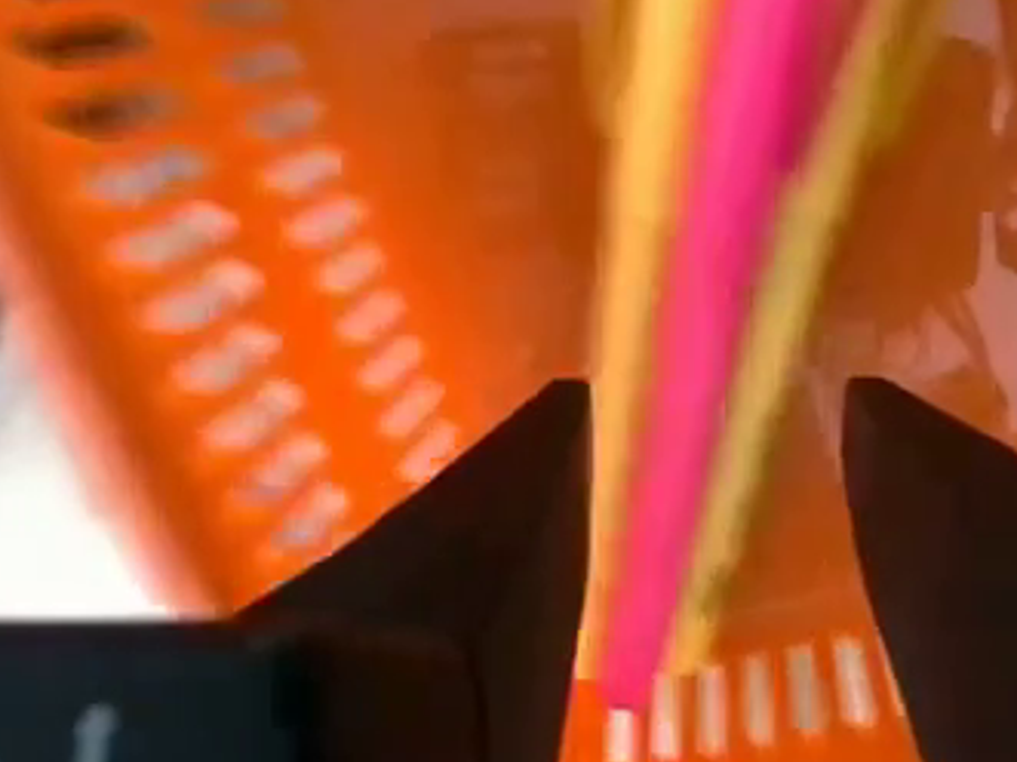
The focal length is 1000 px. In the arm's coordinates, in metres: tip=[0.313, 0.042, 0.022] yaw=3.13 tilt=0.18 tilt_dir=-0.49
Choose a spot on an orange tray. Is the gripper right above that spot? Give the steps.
Orange tray: at (198, 158)
Where the gripper would land: (735, 386)
Gap right in the picture ~ -0.055 m
Gap up in the picture ~ 0.030 m
Picture right, in the arm's axes = (cos(yaw), sin(yaw)) = (cos(3.13), sin(3.13)) = (-1.000, 0.012)
Picture up, in the arm's axes = (-sin(yaw), cos(yaw)) = (-0.012, -1.000)
Move = gap right * picture right + gap up * picture up = -0.055 * (-1.000, 0.012) + 0.030 * (-0.012, -1.000) = (0.055, -0.031) m
New position = tip + move = (0.313, 0.042) + (0.055, -0.031) = (0.368, 0.011) m
Length of the move = sqrt(0.055**2 + (-0.031)**2) = 0.063 m
Lined up (within 0.02 m)? 0.063 >= 0.02, so no
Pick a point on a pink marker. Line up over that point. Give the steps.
Pink marker: at (738, 222)
Where the gripper would land: (735, 386)
Gap right in the picture ~ 0.001 m
Gap up in the picture ~ 0.021 m
Picture right, in the arm's axes = (cos(yaw), sin(yaw)) = (cos(3.13), sin(3.13)) = (-1.000, 0.012)
Picture up, in the arm's axes = (-sin(yaw), cos(yaw)) = (-0.012, -1.000)
Move = gap right * picture right + gap up * picture up = 0.001 * (-1.000, 0.012) + 0.021 * (-0.012, -1.000) = (-0.001, -0.021) m
New position = tip + move = (0.313, 0.042) + (-0.001, -0.021) = (0.312, 0.021) m
Length of the move = sqrt((-0.001)**2 + (-0.021)**2) = 0.021 m
Lined up already (within 0.02 m)? 0.021 >= 0.02, so no
